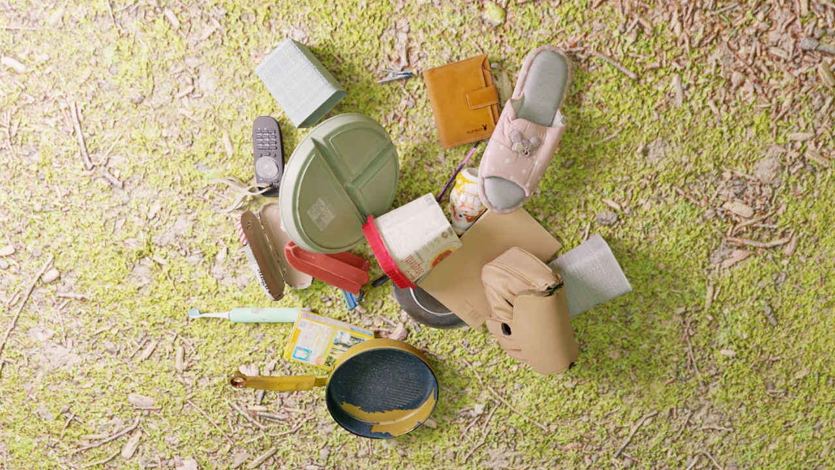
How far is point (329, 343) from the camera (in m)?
1.036
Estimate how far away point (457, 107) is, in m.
0.945
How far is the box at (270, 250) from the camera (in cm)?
100.9
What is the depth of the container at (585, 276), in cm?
98.7
